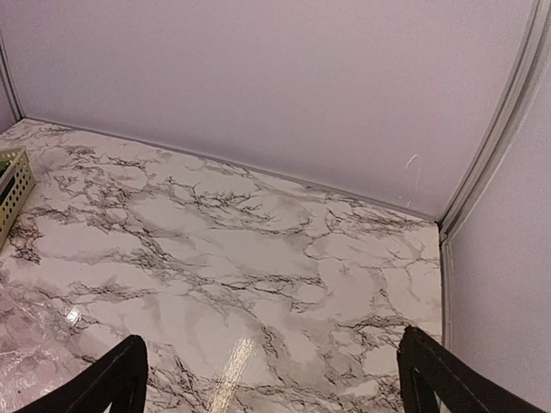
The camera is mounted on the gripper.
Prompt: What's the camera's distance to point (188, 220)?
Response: approximately 0.428 meters

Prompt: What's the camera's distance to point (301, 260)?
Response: approximately 0.390 meters

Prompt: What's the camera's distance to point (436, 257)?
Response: approximately 0.402 meters

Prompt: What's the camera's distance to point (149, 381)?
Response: approximately 0.083 meters

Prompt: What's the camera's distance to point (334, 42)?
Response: approximately 0.365 meters

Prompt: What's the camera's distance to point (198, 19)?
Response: approximately 0.401 meters

